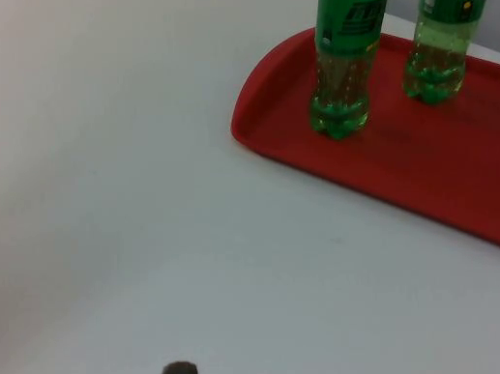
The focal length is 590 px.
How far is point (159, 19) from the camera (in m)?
0.78
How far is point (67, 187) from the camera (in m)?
0.57
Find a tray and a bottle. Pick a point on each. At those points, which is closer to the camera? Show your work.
Tray: pixel (454, 160), depth ≈ 57.4 cm
Bottle: pixel (351, 15), depth ≈ 50.1 cm
Compare the depths: 50.1 < 57.4
Closer to the camera: bottle
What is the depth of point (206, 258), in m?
0.51
